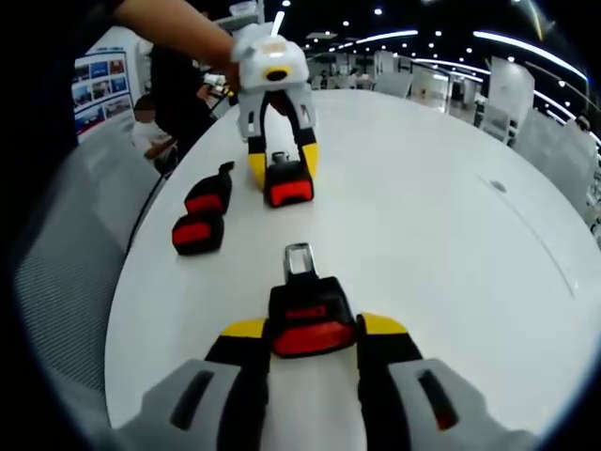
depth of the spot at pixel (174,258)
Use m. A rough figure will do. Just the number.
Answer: 0.18
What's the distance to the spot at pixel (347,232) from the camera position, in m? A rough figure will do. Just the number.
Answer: 0.19
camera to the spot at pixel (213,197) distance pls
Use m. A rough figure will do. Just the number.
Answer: 0.20
